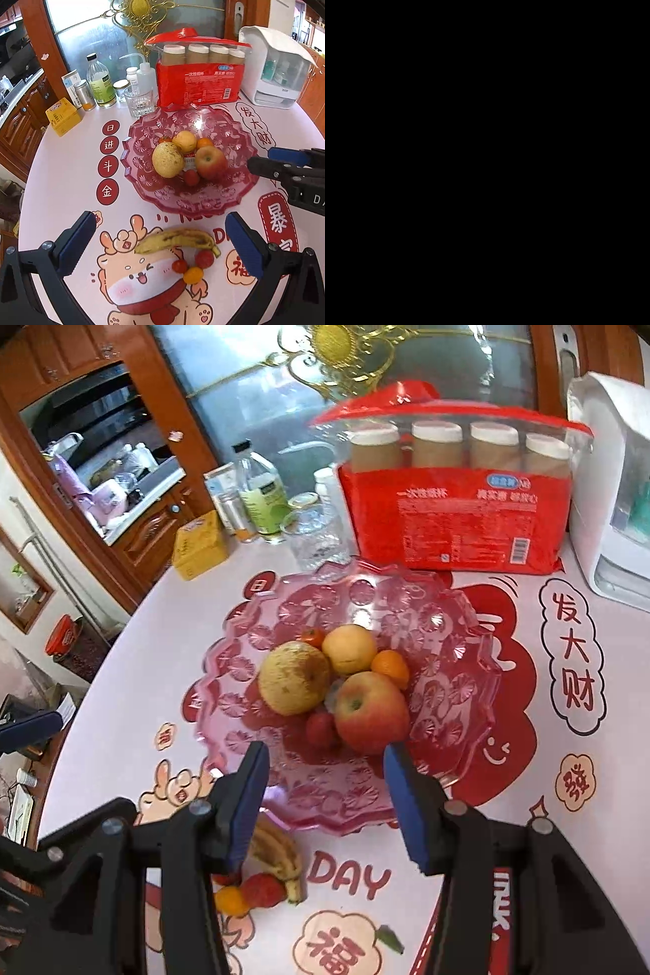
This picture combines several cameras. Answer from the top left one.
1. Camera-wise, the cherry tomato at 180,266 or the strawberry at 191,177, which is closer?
It looks like the cherry tomato is nearer.
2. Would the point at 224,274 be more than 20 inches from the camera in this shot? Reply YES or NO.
NO.
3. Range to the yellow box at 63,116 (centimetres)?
About 41 centimetres from the camera.
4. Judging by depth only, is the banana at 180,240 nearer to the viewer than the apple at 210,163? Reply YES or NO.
YES.
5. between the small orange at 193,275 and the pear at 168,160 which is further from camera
The pear.
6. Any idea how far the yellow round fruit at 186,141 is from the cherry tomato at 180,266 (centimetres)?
approx 24 centimetres
